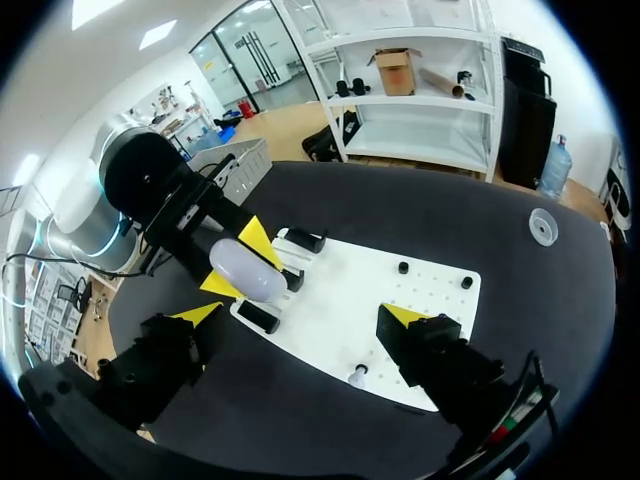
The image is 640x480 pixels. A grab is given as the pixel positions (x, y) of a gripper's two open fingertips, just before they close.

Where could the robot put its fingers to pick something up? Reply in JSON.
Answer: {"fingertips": [[342, 375], [377, 373]]}

